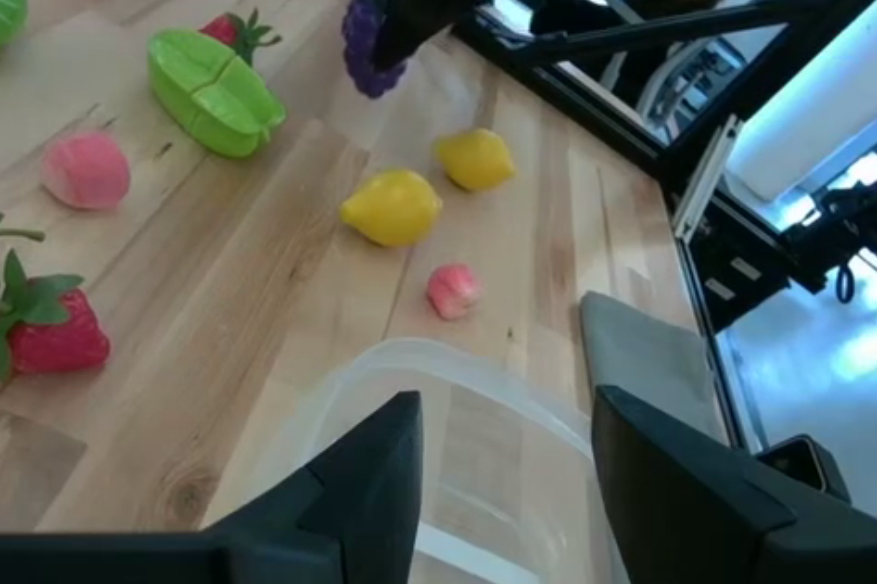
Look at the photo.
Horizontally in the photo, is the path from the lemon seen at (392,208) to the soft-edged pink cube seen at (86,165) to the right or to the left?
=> left
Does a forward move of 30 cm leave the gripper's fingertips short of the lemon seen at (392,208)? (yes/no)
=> no
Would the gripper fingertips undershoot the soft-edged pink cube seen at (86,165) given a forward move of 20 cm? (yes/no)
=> no
